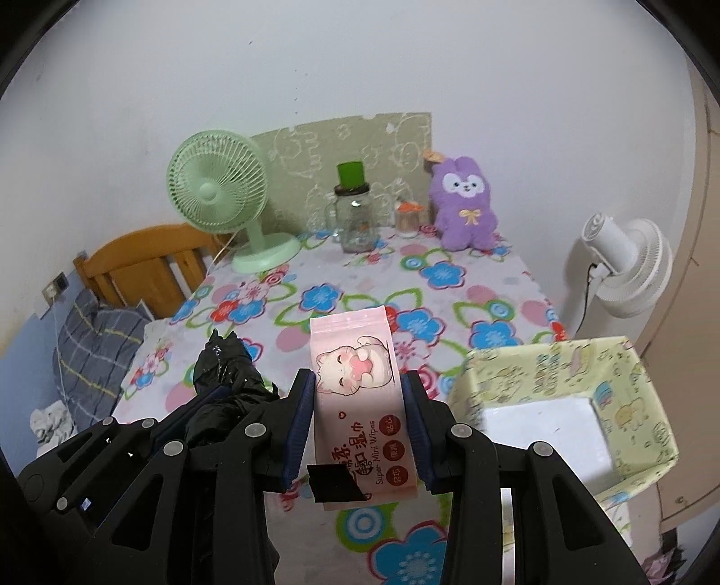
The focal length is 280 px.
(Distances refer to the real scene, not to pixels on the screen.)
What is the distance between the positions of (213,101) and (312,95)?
0.856ft

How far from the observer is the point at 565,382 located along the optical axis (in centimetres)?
22.0

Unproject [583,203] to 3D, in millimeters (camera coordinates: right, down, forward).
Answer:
(636, -296, 544)

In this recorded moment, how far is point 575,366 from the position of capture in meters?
0.207

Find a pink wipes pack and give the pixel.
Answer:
(360, 386)

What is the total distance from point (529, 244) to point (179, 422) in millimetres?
825

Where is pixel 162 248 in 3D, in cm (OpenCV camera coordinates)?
(-63.1, -19.6, 72.0)

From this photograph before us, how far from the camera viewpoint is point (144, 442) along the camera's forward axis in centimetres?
8.2

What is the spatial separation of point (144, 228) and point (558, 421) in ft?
3.686

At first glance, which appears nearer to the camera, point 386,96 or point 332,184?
point 386,96

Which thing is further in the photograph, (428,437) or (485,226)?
(485,226)

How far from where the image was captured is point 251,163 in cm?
40.8

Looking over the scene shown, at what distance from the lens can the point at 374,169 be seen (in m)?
0.593

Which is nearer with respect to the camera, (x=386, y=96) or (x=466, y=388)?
(x=466, y=388)

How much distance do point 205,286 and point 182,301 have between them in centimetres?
42.7

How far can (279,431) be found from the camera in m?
0.077

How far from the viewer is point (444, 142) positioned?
530 millimetres

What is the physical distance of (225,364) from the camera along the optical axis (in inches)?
5.48

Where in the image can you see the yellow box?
(630, 405)
